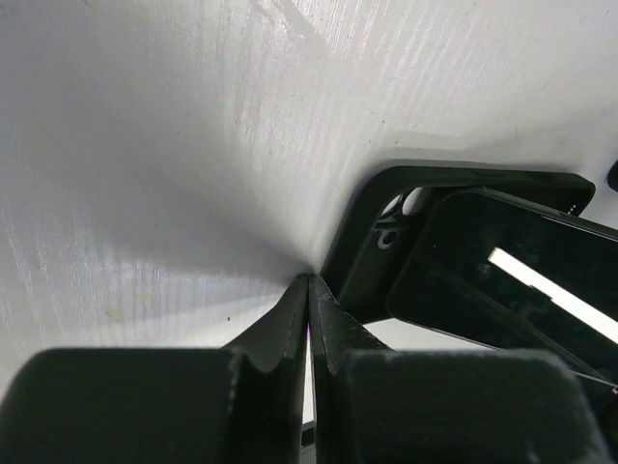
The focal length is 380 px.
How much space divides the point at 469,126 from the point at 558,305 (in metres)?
0.077

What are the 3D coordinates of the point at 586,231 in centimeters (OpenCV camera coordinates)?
(9.9, -0.2, 13.4)

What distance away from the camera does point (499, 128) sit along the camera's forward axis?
0.141m

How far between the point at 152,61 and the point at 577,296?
157mm

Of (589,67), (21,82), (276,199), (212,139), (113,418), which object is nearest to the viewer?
(113,418)

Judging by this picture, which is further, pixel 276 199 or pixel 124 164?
pixel 276 199

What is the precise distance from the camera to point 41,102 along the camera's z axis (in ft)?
0.237

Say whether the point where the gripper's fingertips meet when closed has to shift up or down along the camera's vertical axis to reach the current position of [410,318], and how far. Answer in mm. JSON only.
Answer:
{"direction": "down", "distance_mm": 19}

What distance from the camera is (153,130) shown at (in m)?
0.085

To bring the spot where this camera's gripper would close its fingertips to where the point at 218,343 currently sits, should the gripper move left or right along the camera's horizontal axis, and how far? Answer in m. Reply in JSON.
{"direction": "left", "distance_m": 0.035}

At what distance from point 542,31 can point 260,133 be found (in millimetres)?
97

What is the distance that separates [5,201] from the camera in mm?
81

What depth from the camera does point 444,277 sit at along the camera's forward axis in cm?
15.8

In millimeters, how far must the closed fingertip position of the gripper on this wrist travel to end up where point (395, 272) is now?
40

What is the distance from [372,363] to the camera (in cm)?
3.3

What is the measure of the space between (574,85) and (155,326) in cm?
17.8

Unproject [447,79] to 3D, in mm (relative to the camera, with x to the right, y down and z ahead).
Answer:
(41, -48, 114)

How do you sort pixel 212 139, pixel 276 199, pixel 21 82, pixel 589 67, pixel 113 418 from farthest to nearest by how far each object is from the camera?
pixel 589 67
pixel 276 199
pixel 212 139
pixel 21 82
pixel 113 418

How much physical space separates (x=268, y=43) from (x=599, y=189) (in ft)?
0.735

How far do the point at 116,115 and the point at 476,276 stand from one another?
0.453 feet

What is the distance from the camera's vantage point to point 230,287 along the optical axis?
0.427 feet

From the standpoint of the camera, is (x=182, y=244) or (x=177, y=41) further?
(x=182, y=244)

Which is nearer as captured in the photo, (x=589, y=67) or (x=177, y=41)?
(x=177, y=41)

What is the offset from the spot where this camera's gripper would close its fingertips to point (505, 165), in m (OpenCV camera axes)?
(0.083, -0.048, 0.009)

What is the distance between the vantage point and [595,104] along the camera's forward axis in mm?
160

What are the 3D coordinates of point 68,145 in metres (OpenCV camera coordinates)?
(-0.051, -0.020, 0.079)

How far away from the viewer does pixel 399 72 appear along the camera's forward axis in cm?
10.5
